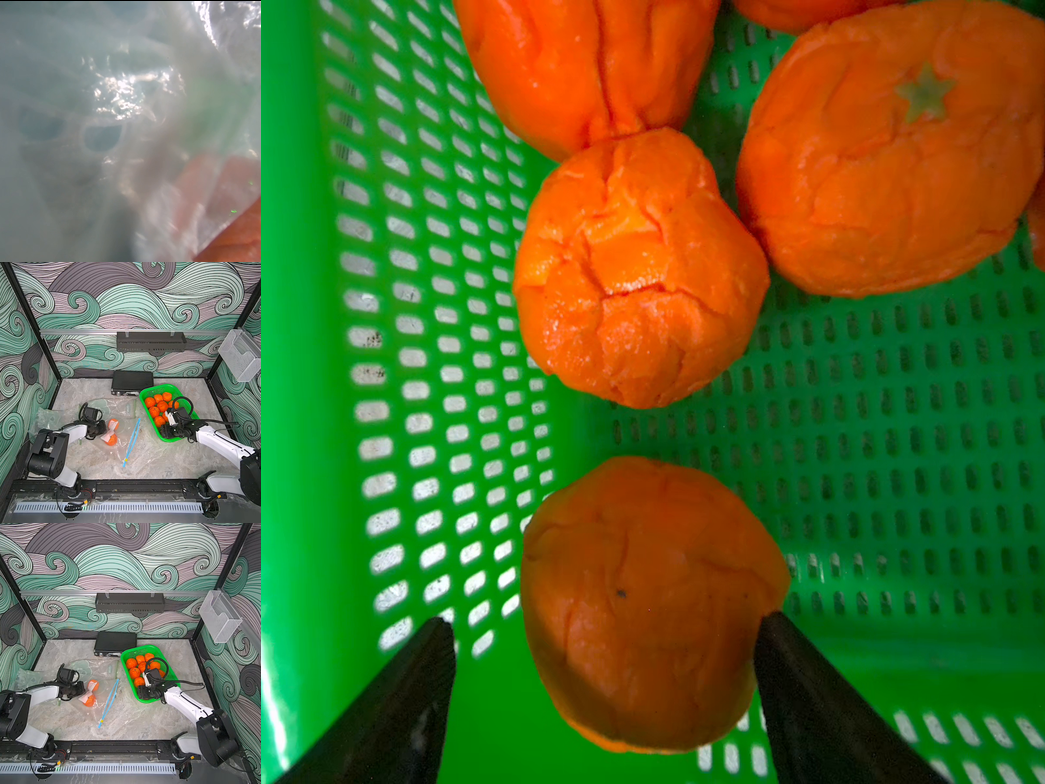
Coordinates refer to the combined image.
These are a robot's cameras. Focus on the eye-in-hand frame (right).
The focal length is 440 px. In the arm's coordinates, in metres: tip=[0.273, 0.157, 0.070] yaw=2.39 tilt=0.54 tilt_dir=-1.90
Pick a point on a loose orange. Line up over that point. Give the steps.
Loose orange: pixel (641, 596)
Where the gripper would land: (597, 638)
Gap right in the image ≈ 0.010 m
Gap up in the image ≈ 0.010 m
Image right, in the arm's axes = (cos(yaw), sin(yaw)) = (cos(2.39), sin(2.39)) = (-0.731, 0.683)
Image up, in the arm's axes = (-sin(yaw), cos(yaw)) = (-0.683, -0.731)
Move = gap right · image right + gap up · image up = 0.010 · (-0.731, 0.683) + 0.010 · (-0.683, -0.731) = (-0.014, 0.000) m
Target = tip + move = (0.273, 0.157) + (-0.014, 0.000) = (0.259, 0.157) m
Distance to move = √((-0.014)² + 0.000²) = 0.014 m
Lined up to begin with (within 0.02 m)? 0.014 < 0.02, so yes
